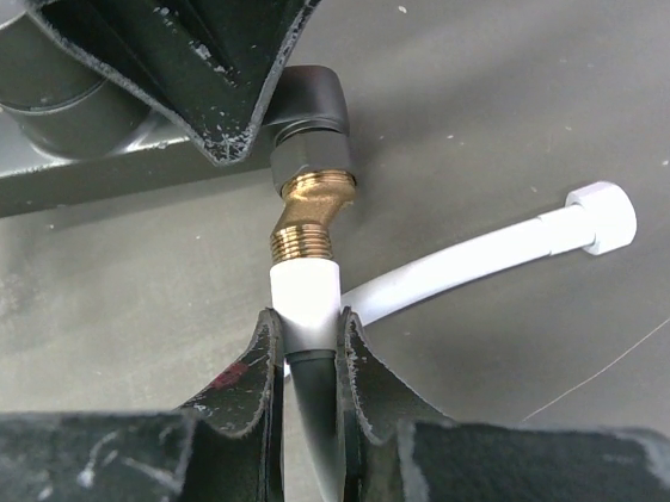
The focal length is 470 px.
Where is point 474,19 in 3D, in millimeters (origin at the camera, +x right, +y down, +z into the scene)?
(60, -99, 201)

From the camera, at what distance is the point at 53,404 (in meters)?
0.194

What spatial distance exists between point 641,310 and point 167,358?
7.21 inches

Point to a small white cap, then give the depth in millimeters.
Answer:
[603, 215], 158 millimeters

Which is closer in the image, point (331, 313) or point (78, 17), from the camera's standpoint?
point (78, 17)

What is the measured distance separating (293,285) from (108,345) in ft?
0.344

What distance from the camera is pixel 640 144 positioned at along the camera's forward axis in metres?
0.181

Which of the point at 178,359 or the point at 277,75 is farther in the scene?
the point at 178,359

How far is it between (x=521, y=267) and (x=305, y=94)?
0.334 ft

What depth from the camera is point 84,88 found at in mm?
130

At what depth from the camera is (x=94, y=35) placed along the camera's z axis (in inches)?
4.18

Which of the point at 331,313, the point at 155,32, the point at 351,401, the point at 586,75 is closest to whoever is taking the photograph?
the point at 351,401

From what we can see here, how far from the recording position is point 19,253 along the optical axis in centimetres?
21.0

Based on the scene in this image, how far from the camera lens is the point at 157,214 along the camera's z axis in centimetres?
20.4

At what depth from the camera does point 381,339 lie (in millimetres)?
180

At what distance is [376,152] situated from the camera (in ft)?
0.640

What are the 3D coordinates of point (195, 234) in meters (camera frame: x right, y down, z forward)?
(-0.060, -0.007, 0.199)

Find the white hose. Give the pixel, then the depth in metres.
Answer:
[462,264], 0.167 metres

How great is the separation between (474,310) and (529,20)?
124mm
